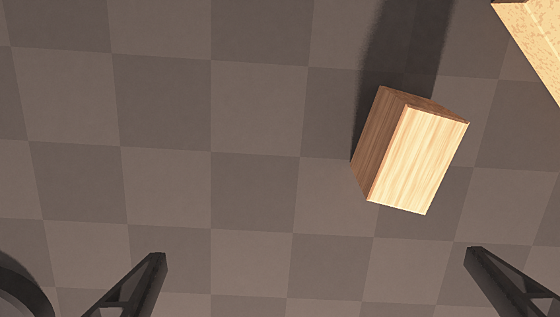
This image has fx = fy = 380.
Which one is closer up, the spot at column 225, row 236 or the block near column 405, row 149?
It looks like the block near column 405, row 149 is nearer.

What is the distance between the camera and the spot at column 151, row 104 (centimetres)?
It's 22.6 centimetres away.

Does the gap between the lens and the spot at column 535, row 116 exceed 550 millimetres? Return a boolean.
False

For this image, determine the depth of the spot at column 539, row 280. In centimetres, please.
I'd say 27.6 centimetres.

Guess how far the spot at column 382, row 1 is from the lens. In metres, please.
The camera is 0.206 metres from the spot at column 382, row 1.

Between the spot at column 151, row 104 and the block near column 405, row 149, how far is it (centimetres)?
14.7 centimetres or so.

